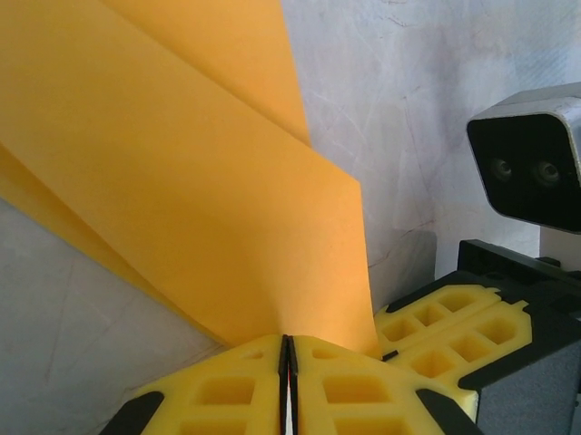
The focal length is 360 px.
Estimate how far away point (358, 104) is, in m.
0.111
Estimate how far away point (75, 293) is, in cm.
6.5
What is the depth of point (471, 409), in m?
0.091
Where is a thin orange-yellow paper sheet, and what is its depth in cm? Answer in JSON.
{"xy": [237, 221], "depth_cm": 8.3}
